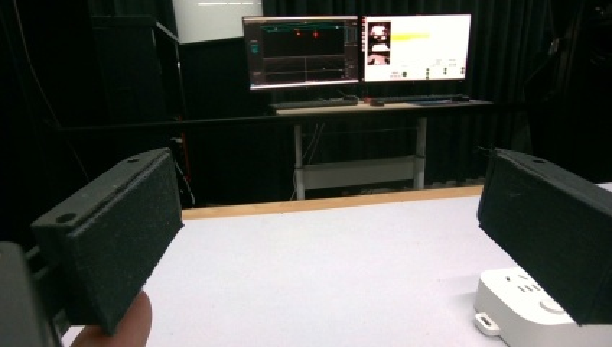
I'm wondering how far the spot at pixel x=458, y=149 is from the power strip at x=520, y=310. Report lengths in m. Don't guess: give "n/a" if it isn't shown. 2.53 m
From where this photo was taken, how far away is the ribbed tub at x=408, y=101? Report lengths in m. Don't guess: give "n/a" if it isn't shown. n/a
